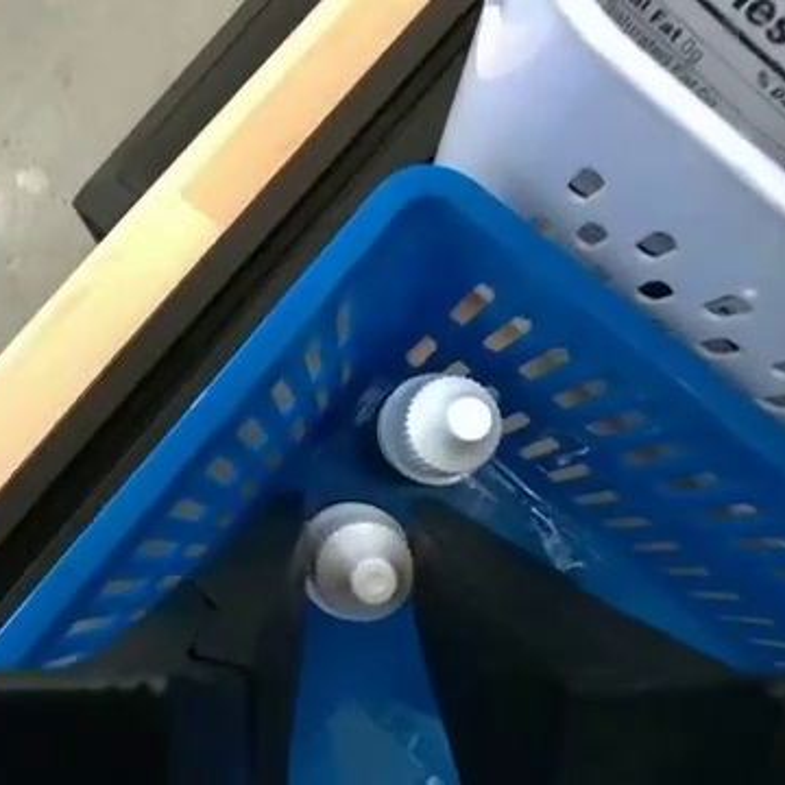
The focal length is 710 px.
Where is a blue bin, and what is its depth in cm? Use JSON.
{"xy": [650, 482], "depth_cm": 11.1}
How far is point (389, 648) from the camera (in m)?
0.13
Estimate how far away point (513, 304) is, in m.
0.10
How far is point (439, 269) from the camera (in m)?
0.10
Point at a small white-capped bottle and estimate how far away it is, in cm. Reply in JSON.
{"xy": [360, 554], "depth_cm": 9.3}
